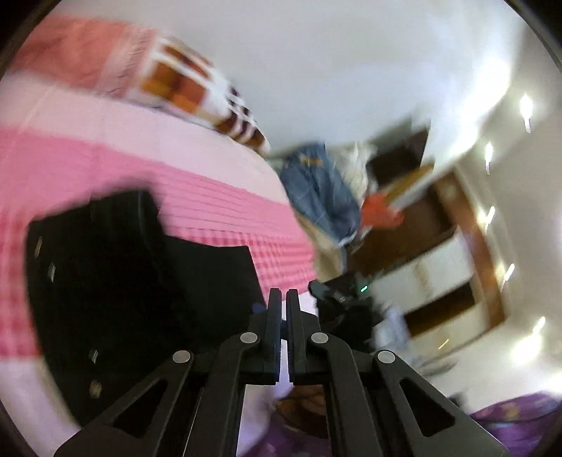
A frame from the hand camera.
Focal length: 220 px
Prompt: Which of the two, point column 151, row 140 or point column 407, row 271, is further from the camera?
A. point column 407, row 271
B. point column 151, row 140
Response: A.

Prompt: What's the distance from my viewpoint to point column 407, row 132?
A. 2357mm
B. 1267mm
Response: B.

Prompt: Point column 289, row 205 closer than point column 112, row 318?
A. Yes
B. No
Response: B.

